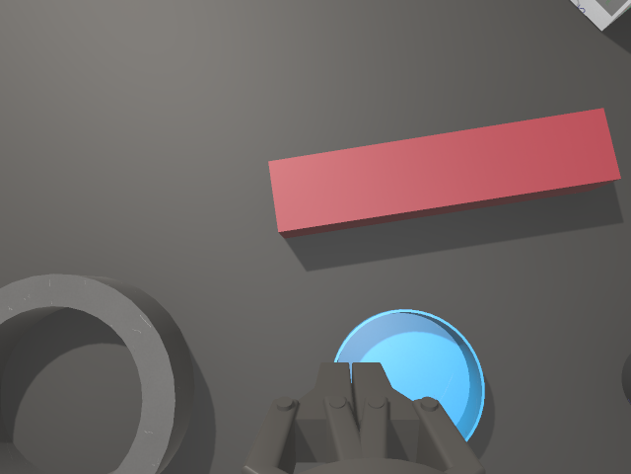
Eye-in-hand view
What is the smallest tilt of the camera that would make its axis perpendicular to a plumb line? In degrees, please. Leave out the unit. 83
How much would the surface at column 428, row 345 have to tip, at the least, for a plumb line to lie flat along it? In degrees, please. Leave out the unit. 90
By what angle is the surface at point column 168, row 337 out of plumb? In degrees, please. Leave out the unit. 0
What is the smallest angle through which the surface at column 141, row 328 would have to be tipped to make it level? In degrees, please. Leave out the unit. 0
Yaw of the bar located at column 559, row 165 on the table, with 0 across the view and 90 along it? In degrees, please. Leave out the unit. 9
